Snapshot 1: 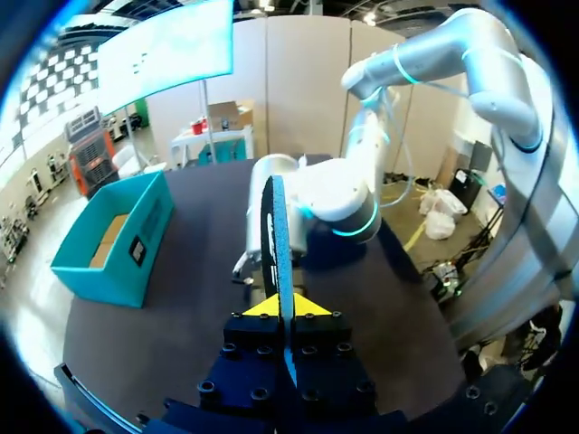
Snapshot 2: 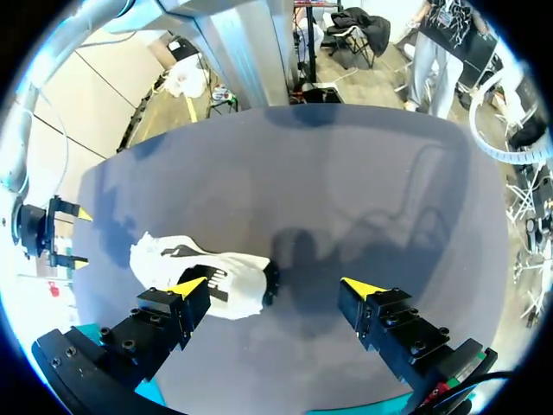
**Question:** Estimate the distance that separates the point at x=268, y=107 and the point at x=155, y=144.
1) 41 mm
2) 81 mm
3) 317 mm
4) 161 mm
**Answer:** 3) 317 mm

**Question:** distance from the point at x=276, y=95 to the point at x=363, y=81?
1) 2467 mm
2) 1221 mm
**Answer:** 2) 1221 mm

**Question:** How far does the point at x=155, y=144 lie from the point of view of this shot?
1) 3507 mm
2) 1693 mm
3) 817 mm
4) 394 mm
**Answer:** 4) 394 mm

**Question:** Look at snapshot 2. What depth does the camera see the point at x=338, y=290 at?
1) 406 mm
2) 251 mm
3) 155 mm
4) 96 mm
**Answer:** 2) 251 mm

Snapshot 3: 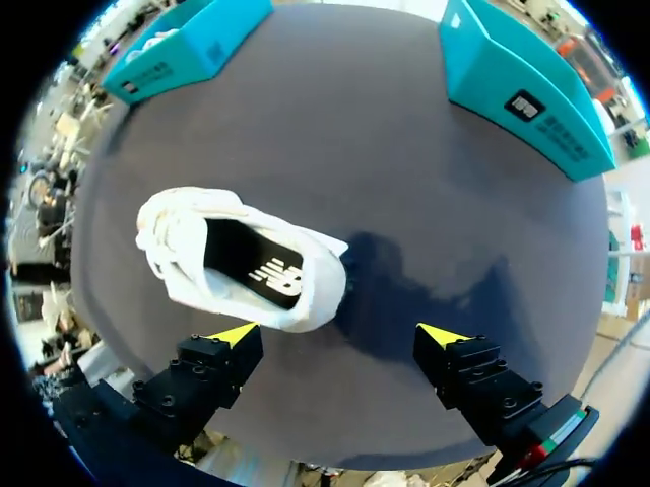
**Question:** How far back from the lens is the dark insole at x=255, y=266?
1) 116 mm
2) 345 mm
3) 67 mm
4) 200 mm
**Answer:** 4) 200 mm

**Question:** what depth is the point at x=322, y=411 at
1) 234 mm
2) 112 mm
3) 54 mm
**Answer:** 1) 234 mm

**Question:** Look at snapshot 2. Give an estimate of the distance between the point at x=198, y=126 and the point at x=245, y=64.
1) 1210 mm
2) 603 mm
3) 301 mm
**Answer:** 3) 301 mm

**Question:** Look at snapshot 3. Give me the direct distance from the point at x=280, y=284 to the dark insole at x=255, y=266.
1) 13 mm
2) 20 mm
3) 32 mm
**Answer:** 3) 32 mm

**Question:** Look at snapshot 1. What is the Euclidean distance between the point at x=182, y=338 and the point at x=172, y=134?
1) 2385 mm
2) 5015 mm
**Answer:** 1) 2385 mm

